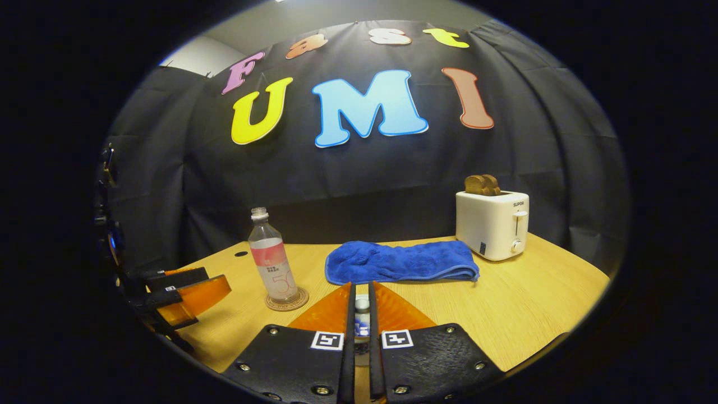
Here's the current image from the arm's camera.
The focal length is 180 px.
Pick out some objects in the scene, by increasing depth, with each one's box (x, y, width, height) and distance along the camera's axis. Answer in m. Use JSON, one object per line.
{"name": "clear plastic bottle", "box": [248, 207, 51, 97], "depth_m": 0.252}
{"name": "round brown coaster", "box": [265, 287, 44, 24], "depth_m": 0.291}
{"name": "white toaster", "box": [456, 191, 73, 70], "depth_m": 0.309}
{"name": "blue towel", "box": [325, 241, 154, 44], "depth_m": 0.412}
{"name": "blue letter", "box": [312, 70, 117, 78], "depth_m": 0.535}
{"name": "yellow letter", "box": [231, 77, 62, 68], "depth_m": 0.586}

